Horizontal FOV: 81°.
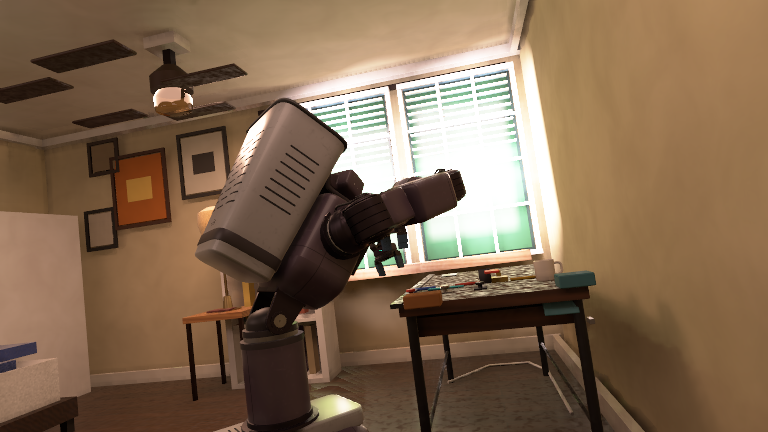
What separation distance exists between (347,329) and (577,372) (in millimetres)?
2048

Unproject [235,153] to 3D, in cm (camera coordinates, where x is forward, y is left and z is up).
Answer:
(451.0, 148.8, 62.6)

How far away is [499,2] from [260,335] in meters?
3.068

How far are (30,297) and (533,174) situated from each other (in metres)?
4.554

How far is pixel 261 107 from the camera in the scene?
4480mm

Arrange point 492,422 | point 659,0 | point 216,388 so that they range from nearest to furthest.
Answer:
point 659,0, point 492,422, point 216,388

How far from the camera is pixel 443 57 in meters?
4.046

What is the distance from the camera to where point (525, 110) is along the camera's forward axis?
3.979 meters

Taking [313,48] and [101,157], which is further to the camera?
[101,157]

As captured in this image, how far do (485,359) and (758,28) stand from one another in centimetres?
323.2

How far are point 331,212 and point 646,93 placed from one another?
1141mm

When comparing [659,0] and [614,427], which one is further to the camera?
[614,427]

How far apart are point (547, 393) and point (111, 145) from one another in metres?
4.703

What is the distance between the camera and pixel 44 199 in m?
4.887

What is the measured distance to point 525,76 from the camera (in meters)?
3.871

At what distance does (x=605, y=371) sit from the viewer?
8.480ft

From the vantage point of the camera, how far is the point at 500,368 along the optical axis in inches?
135.20

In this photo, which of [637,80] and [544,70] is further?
[544,70]

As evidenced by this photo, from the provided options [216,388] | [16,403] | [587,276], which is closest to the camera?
[587,276]

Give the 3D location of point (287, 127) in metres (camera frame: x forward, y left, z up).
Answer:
(1.110, 0.238, 0.218)

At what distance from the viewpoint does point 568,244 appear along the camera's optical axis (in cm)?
309.8

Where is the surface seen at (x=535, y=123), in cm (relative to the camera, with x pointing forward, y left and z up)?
(371.2, -124.9, 76.3)

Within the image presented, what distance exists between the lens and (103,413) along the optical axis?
360.7 centimetres
